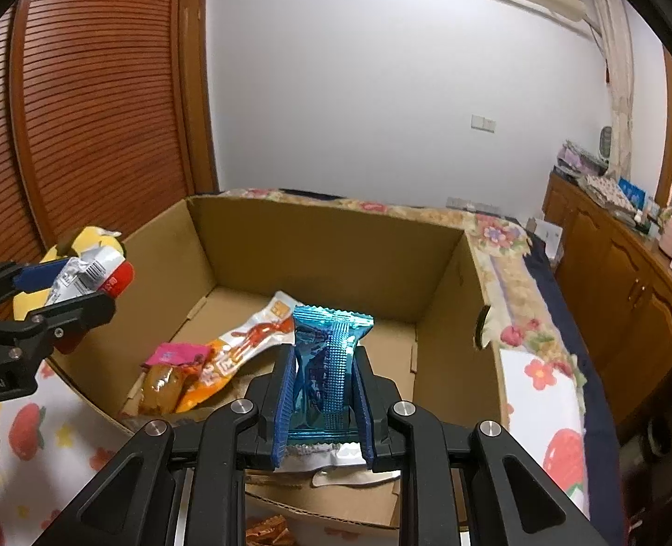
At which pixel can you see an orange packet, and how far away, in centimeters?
(245, 343), 26.5 centimeters

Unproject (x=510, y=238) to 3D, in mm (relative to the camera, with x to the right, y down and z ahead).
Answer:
(743, -148, 1048)

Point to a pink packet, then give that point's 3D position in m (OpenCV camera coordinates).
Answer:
(176, 355), at (-0.157, 0.081, 0.242)

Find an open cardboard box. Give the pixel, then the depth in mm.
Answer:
(329, 209), 265 mm

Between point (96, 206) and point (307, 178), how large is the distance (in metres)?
1.563

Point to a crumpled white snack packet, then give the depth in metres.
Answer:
[83,274], 0.111 metres

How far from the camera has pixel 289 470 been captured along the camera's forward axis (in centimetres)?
16.5

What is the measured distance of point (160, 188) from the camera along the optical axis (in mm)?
927

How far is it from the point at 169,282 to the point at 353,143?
5.903 feet

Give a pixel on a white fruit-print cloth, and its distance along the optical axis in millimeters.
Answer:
(543, 413), 208 millimeters

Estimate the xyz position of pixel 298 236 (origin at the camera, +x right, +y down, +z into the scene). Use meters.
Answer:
(-0.038, -0.037, 0.288)

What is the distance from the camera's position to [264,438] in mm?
68

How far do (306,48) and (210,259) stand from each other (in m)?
1.837

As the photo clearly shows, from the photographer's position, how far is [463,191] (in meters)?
1.827

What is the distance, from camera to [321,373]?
0.358ft

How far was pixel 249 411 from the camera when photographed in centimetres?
7.4

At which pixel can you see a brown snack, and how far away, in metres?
[157, 390], 0.190 metres

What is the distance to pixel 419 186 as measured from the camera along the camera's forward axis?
1887 millimetres

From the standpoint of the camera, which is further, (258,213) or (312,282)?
(312,282)

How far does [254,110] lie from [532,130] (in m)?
1.959

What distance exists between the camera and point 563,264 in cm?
137.1

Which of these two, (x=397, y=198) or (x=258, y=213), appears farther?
(x=397, y=198)

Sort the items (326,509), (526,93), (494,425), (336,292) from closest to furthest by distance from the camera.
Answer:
(494,425) < (326,509) < (336,292) < (526,93)
